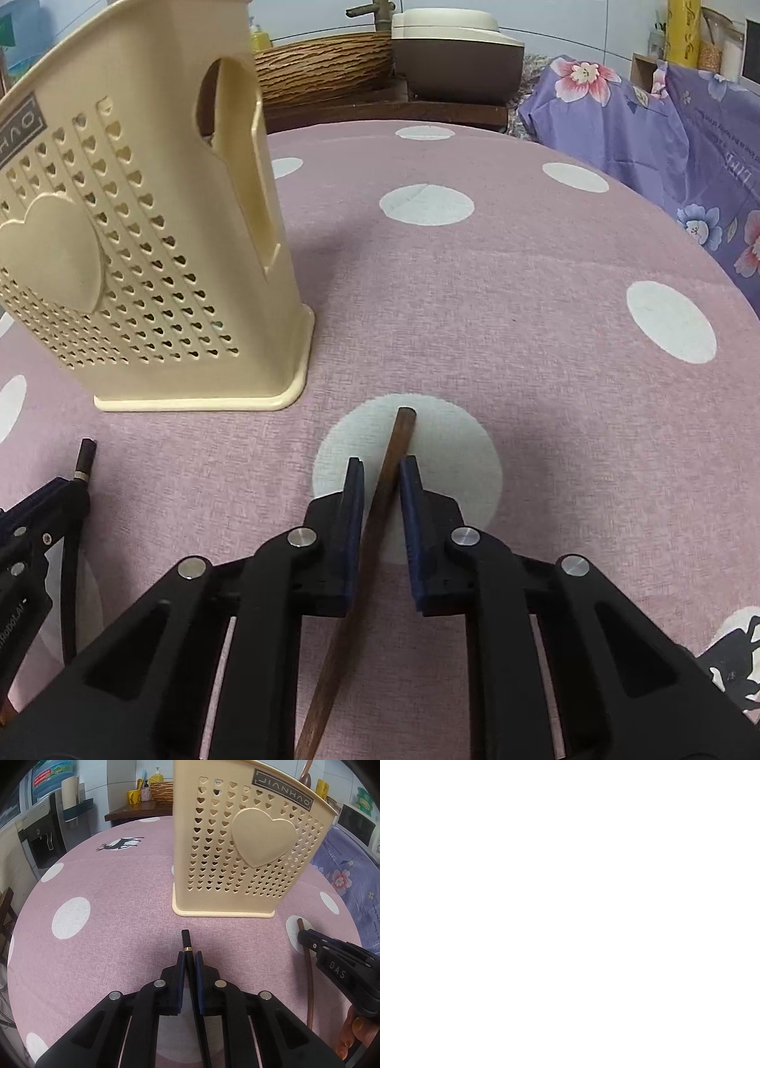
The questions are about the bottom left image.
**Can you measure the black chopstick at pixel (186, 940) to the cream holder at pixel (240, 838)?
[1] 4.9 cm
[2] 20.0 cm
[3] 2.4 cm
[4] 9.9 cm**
4

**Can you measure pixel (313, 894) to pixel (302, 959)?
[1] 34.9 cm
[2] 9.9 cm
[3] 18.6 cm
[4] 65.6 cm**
3

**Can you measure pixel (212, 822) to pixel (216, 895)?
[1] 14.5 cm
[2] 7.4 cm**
2

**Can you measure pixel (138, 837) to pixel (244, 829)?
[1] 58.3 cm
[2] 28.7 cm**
2

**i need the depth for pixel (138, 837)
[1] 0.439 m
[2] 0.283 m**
2

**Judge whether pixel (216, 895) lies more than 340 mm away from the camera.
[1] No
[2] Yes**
1

